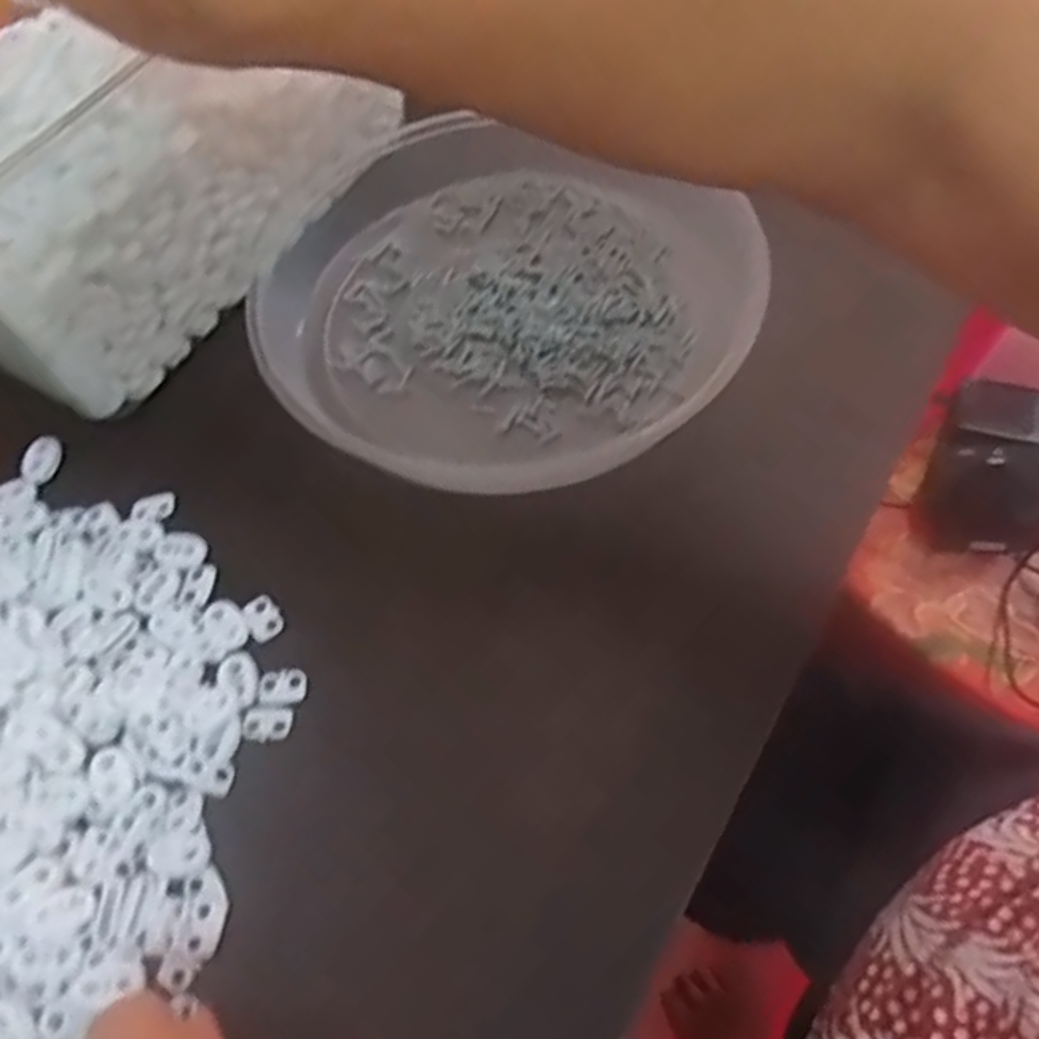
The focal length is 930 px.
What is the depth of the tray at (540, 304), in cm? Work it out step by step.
Opposite edges: (246, 304), (767, 304)
Physical span ≈ 25.1 cm
Apparent span = 767 - 246 = 521 px
Distance = focal length × physical span / apparent span = 930 × 25.1 / 521 = 44.8 cm
